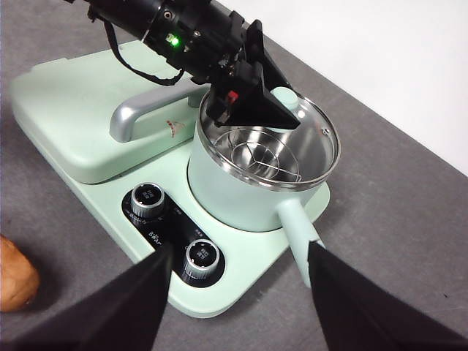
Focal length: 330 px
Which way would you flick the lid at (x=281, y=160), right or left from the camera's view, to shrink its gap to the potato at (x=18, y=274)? Left
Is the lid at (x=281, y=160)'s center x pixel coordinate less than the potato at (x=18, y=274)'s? No
